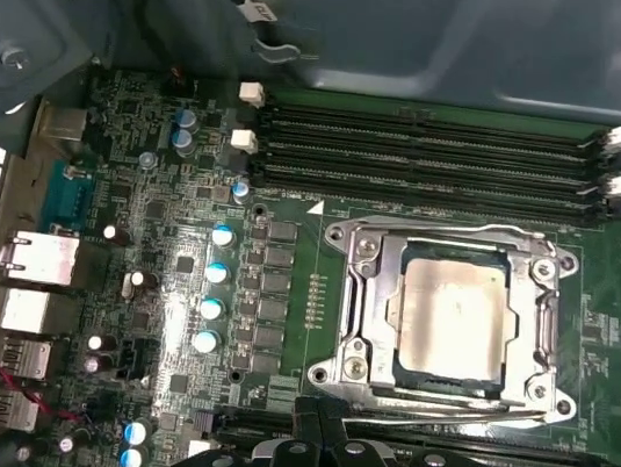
Question: How far away from the viewer does the cpu seen at (450, 309) sit? Give it in meters.
Answer: 0.179

Question: Report the depth value at the green motherboard seen at (293, 307). Give it in meters.
Answer: 0.184

Question: Report the depth value at the spot at (81, 40). Give it in meters.
Answer: 0.144

Question: From this vantage point, how far off is the spot at (137, 379)? Give it in meters.
Answer: 0.175

